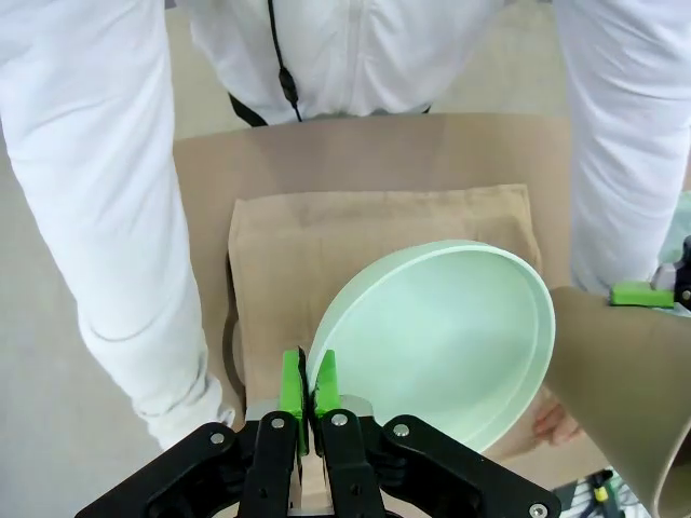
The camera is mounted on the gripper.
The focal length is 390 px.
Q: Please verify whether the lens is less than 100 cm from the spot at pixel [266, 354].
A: yes
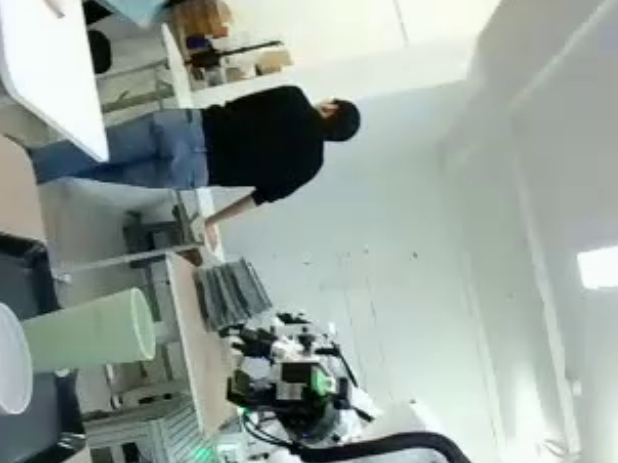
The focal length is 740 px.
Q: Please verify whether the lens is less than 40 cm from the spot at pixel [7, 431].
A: no
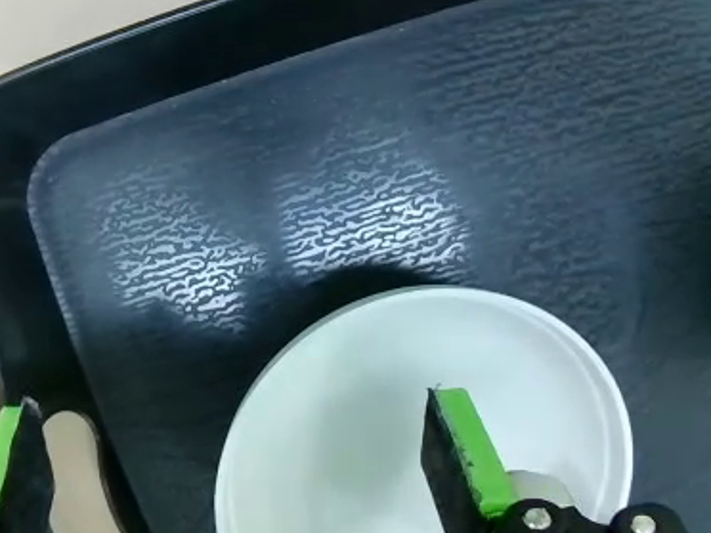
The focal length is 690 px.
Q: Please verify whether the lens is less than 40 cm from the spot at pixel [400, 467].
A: yes
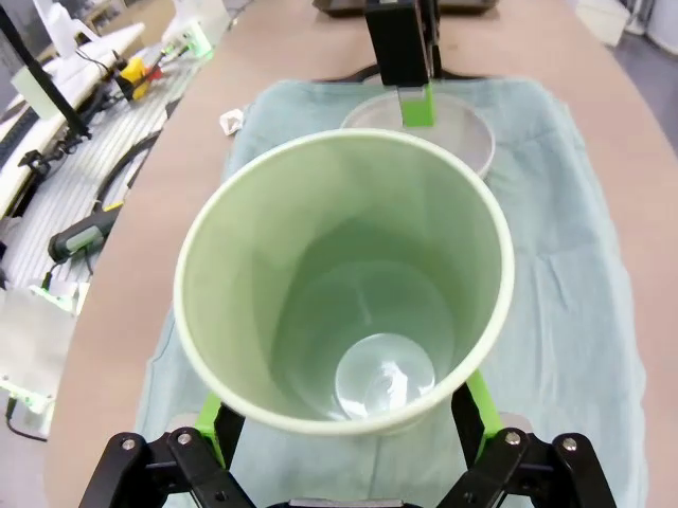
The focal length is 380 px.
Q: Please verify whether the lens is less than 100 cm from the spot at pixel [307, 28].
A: yes
